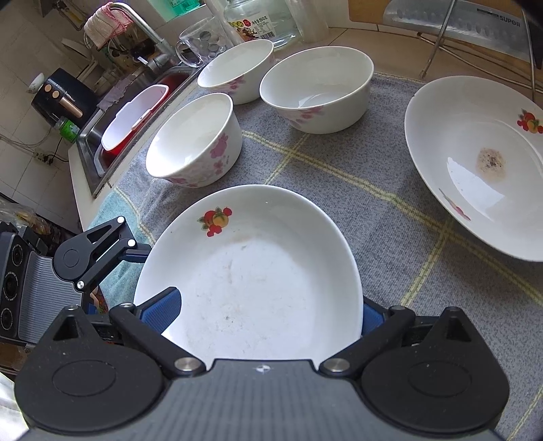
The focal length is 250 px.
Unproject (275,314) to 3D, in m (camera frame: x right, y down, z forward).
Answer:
(0.008, 0.051, 0.152)

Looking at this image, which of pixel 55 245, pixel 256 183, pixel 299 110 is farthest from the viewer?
pixel 55 245

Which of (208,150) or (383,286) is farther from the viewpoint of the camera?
(208,150)

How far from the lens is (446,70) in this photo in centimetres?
18.8

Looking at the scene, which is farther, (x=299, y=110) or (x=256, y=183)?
(x=256, y=183)

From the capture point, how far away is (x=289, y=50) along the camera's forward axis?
12.81 inches

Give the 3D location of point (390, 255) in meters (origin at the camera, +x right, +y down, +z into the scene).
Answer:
(0.087, 0.016, 0.157)

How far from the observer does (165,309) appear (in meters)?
0.113

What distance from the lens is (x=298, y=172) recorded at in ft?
0.713

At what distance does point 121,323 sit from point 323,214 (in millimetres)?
112

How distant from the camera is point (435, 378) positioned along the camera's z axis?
0.042m

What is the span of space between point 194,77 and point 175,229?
38.9cm

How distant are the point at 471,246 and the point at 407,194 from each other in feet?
0.206

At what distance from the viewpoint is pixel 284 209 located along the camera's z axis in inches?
6.24

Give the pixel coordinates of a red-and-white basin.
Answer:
[132, 119]

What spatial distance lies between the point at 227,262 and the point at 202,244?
2.6 cm

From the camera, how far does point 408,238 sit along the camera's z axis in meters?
0.155

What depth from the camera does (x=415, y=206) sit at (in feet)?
0.528
